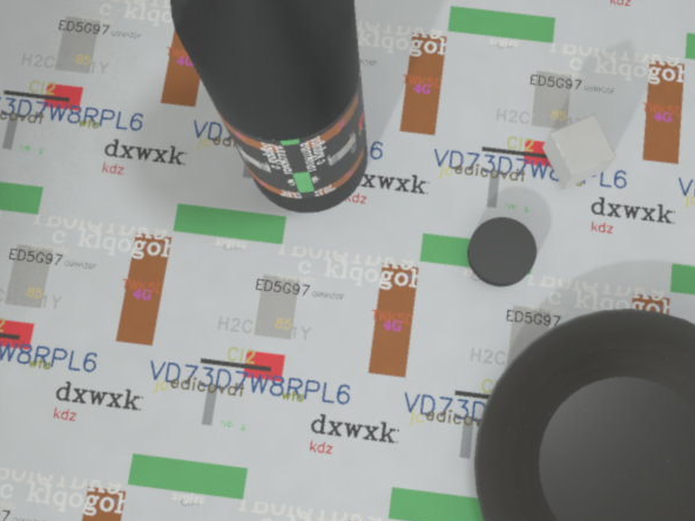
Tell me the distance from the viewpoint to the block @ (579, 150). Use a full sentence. The camera's distance to the block @ (579, 150) comes out to 60.8 centimetres.
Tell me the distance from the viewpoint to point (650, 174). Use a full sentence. The camera's distance to point (650, 174) comes out to 63.7 centimetres.
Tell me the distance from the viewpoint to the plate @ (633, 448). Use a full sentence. The camera's distance to the plate @ (633, 448) comes out to 59.4 centimetres.
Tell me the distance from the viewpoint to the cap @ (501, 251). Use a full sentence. The camera's distance to the cap @ (501, 251) comes out to 61.8 centimetres.
